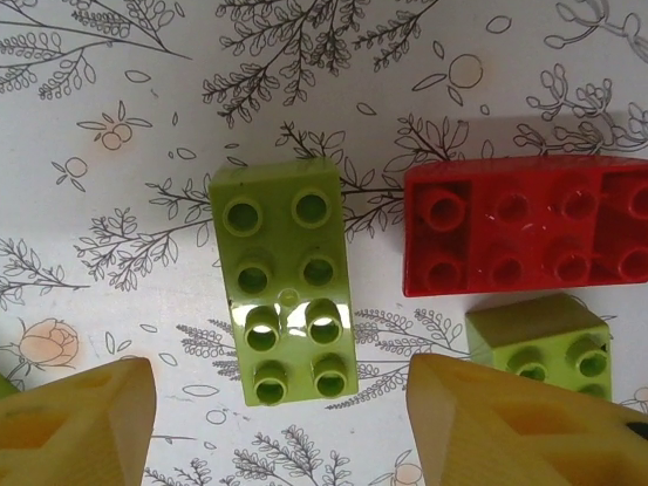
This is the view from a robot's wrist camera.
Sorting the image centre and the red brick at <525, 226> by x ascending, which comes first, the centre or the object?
the centre
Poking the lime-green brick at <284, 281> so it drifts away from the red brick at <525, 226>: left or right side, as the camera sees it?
right
